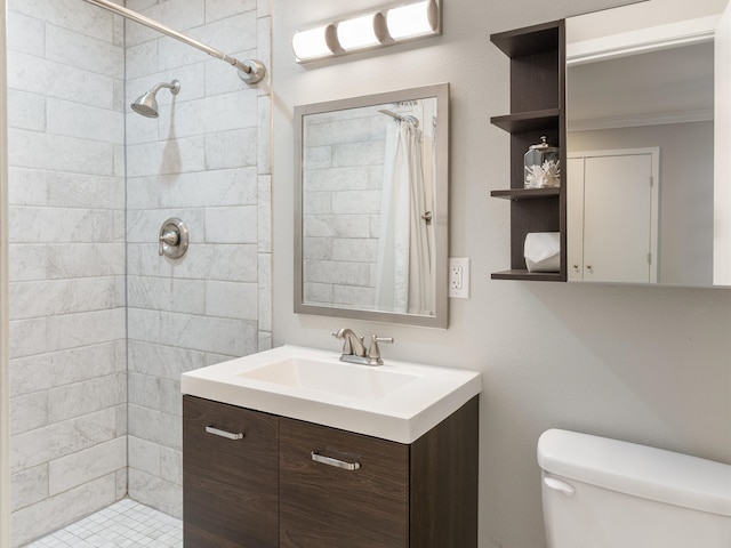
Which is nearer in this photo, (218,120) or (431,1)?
(431,1)

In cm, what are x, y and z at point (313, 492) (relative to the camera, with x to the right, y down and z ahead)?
(-14, 59, 143)

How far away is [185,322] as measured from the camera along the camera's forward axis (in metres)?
2.45

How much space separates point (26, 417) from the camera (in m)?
2.31

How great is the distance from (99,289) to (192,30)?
129 cm

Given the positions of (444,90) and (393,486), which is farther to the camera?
(444,90)

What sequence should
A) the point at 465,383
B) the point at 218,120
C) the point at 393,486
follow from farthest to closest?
the point at 218,120 → the point at 465,383 → the point at 393,486

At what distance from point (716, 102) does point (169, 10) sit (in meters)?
2.28

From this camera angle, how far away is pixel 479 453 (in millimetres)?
1706

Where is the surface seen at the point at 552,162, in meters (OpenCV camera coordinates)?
(0.52, -0.31, 1.48)

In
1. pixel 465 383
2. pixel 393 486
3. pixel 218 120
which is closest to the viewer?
pixel 393 486

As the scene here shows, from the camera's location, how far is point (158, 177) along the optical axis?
2.52 metres

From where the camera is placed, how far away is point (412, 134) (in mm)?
1793

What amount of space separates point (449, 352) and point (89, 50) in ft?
7.18

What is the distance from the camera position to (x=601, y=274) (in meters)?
1.41

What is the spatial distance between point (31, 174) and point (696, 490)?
2.63m

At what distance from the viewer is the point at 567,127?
142 cm

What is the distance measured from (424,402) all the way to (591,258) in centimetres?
59

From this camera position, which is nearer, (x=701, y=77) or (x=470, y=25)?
(x=701, y=77)

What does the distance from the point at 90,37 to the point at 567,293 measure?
2425 millimetres

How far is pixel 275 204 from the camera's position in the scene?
7.05 ft

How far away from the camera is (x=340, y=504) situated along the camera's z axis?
1.38 meters

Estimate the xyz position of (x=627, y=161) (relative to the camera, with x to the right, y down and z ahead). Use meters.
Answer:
(0.68, -0.29, 1.38)
